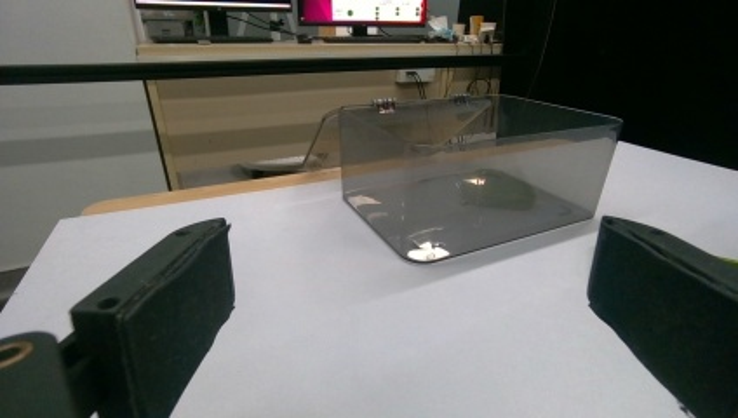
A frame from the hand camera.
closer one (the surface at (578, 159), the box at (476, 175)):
the box at (476, 175)
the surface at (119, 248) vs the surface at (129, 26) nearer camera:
the surface at (119, 248)
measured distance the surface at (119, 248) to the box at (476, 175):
30.5 cm
